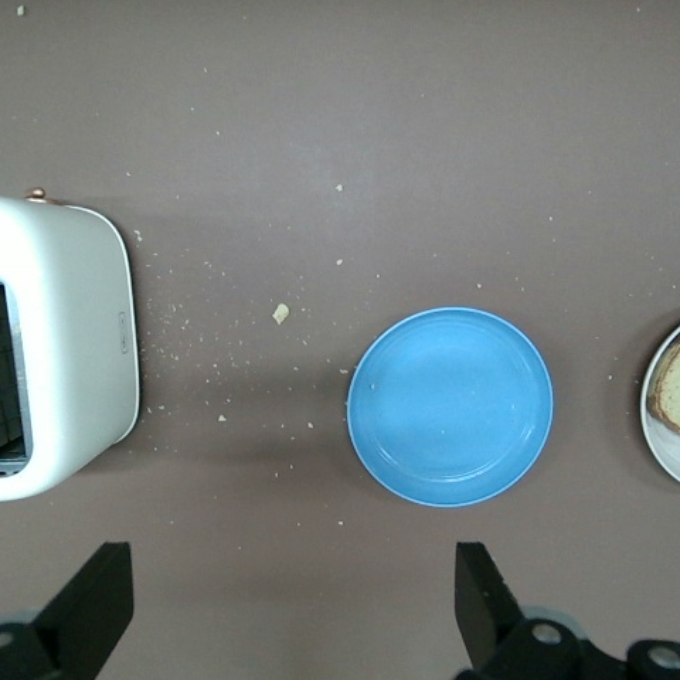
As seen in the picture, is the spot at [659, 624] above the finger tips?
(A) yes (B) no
(B) no

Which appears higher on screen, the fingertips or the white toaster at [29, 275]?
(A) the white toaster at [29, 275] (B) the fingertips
(A) the white toaster at [29, 275]

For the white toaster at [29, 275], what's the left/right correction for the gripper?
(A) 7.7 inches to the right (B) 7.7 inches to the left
(B) 7.7 inches to the left

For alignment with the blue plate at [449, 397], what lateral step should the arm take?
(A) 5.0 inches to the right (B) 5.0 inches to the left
(A) 5.0 inches to the right

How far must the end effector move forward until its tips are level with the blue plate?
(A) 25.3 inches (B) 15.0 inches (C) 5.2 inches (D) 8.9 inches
(B) 15.0 inches

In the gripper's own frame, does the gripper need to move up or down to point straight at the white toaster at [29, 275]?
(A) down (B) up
(B) up

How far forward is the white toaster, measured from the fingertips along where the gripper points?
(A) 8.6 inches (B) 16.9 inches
(A) 8.6 inches

